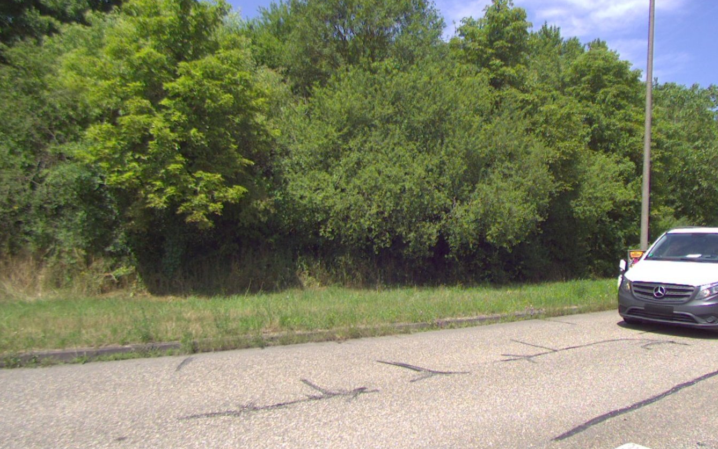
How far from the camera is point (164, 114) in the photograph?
12133 millimetres

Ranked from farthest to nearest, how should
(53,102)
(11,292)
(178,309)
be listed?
(53,102) → (11,292) → (178,309)

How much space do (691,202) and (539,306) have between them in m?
23.3

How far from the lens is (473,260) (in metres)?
18.5

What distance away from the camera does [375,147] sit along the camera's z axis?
569 inches

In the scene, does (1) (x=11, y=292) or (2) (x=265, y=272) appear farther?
(2) (x=265, y=272)

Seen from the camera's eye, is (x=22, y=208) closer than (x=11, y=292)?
No

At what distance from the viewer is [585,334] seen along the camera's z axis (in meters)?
8.35

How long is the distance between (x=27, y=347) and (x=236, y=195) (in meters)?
7.94

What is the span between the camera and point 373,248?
16727mm

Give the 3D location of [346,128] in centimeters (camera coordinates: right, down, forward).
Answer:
(-32, -253, 1475)

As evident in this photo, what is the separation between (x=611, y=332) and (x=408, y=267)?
844 centimetres

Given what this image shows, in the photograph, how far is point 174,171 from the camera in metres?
11.3

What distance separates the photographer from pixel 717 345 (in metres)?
7.52

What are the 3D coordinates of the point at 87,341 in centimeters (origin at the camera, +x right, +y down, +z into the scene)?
(-337, 140, 677)

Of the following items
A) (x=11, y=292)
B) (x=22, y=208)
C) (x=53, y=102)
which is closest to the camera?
(x=11, y=292)

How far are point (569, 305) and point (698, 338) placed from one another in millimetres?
2990

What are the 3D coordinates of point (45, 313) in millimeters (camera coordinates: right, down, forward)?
(-5199, 1428, 9134)

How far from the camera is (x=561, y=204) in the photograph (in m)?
17.8

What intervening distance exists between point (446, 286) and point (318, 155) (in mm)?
5118

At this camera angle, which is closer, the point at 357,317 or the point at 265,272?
the point at 357,317

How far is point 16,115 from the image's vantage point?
46.2 ft

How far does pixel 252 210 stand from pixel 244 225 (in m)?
1.69
